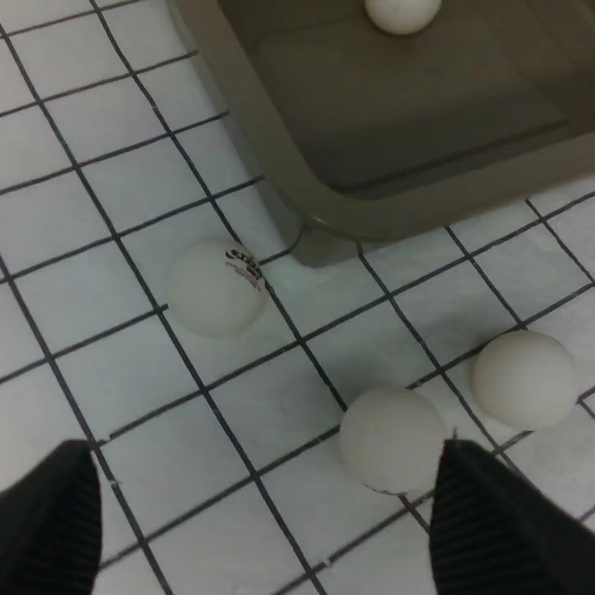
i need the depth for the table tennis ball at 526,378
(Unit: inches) 11.7 in
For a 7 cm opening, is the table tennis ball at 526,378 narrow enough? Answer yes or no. Yes
